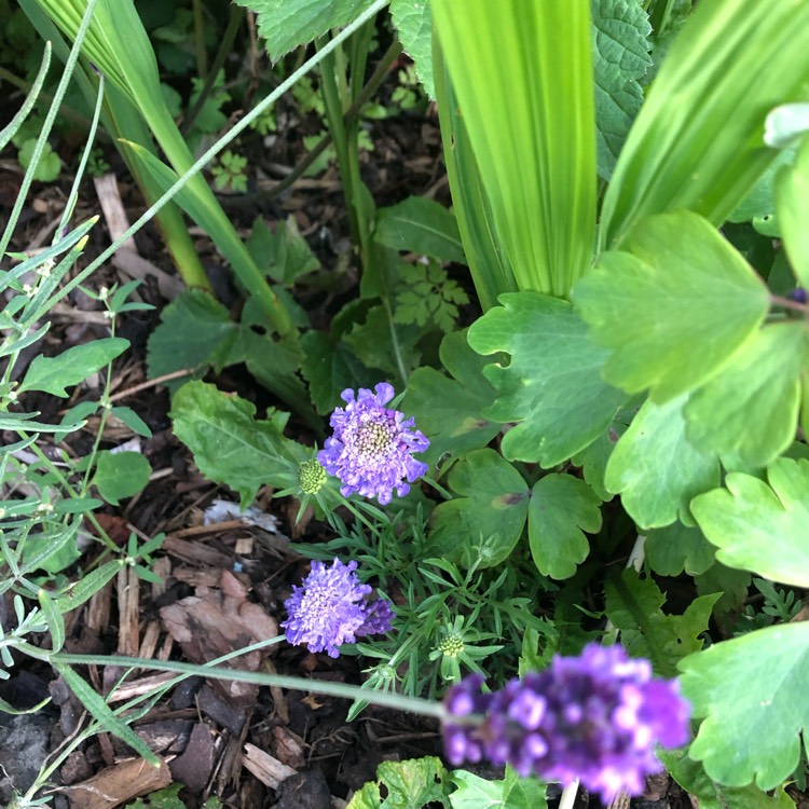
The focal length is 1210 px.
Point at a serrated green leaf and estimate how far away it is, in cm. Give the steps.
Pixel: (672, 306)
Opposite edges: (605, 367), (732, 248)
Apparent size = sqrt((732 - 605)**2 + (367 - 248)**2) = 174 px
Physical size ~ 4.9 cm
Distance = focal length * physical size / apparent size = 1210 * 4.9 / 174 = 34.1 cm
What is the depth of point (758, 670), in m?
0.390
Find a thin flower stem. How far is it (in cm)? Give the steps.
Pixel: (264, 679)
Opposite edges: (48, 656), (442, 708)
Apparent size = sqrt((442 - 48)**2 + (708 - 656)**2) = 397 px
Physical size ~ 10.0 cm
Distance = focal length * physical size / apparent size = 1210 * 10.0 / 397 = 30.5 cm
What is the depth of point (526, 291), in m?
0.401
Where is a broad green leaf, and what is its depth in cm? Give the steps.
Pixel: (469, 196)
Opposite edges: (433, 39), (495, 302)
Apparent size = sqrt((495 - 433)**2 + (302 - 39)**2) = 270 px
Physical size ~ 9.3 cm
Distance = focal length * physical size / apparent size = 1210 * 9.3 / 270 = 41.7 cm
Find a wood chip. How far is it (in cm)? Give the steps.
Pixel: (265, 767)
Opposite edges: (245, 752), (285, 780)
Apparent size = sqrt((285 - 245)**2 + (780 - 752)**2) = 49 px
Physical size ~ 1.9 cm
Distance = focal length * physical size / apparent size = 1210 * 1.9 / 49 = 46.9 cm
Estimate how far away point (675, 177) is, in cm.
36.1
